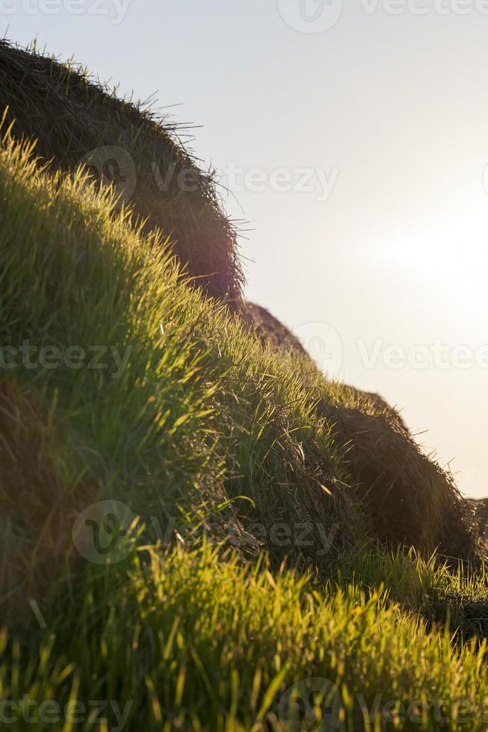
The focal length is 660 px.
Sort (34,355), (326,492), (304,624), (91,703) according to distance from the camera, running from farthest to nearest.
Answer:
(326,492) > (34,355) > (304,624) > (91,703)

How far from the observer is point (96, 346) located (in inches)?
111

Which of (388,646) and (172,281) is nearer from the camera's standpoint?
(388,646)

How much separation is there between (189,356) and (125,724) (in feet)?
6.88

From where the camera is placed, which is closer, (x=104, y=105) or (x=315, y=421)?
(x=315, y=421)

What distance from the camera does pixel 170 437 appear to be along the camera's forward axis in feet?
9.21

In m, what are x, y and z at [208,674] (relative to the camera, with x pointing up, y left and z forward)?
(-0.90, 0.10, 1.95)

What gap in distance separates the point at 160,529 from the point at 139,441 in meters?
0.36

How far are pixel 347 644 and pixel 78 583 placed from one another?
0.94 metres

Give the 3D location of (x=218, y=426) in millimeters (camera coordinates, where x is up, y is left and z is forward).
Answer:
(-315, 131, 3439)

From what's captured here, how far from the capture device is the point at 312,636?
90.3 inches

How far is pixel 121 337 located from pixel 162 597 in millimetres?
1233

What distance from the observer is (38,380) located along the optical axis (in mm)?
2570

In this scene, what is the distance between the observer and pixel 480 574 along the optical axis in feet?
19.7

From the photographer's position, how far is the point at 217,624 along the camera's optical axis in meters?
2.09

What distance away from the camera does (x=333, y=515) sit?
465cm

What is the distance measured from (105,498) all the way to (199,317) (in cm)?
197

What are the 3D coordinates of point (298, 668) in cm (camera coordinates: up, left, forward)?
(-94, -17, 207)

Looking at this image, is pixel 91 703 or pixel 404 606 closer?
pixel 91 703

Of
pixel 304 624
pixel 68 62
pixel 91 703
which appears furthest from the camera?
pixel 68 62

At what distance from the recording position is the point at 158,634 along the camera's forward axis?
1.99 meters

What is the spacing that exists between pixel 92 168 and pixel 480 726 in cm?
580

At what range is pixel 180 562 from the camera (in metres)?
2.38
